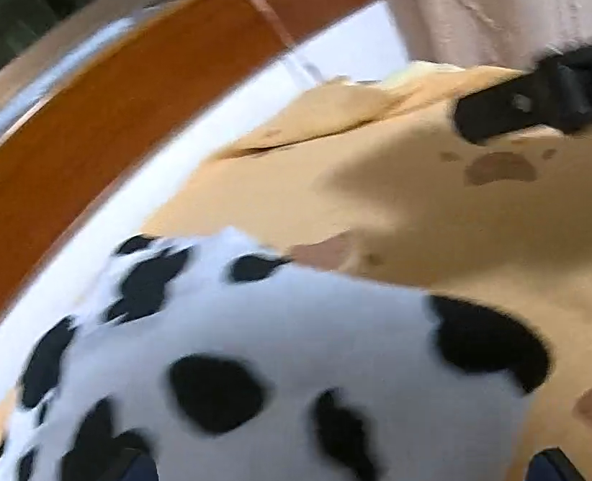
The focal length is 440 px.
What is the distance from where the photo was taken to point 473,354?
5.71 inches

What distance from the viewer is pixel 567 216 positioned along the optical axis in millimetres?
200

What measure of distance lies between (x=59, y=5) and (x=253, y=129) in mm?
1636

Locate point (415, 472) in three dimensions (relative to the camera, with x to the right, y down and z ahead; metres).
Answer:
(0.038, 0.074, 0.124)

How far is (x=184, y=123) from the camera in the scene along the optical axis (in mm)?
415

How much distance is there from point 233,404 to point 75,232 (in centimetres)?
28.2

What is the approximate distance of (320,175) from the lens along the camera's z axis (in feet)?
1.10

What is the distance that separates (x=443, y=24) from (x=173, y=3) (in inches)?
14.43

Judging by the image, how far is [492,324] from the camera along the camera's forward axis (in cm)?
15.2

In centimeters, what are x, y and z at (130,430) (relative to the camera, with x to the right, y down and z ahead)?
(-7.6, 8.1, 17.6)

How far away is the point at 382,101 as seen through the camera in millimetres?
351

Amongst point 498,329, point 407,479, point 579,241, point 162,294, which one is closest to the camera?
point 407,479

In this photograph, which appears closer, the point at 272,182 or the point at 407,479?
the point at 407,479

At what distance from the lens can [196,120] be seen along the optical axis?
0.42 metres

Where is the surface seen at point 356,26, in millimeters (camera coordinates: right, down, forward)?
(70, -279, 520)

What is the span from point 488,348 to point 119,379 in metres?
0.17

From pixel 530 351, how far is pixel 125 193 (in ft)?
1.19

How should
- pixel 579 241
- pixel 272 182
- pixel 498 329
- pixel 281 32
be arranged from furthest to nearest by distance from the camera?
pixel 281 32, pixel 272 182, pixel 579 241, pixel 498 329

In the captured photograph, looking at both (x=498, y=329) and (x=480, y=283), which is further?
(x=480, y=283)

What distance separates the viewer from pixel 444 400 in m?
0.14

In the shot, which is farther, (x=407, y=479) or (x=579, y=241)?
(x=579, y=241)

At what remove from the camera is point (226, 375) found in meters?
0.17

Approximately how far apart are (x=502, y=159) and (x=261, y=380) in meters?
0.20
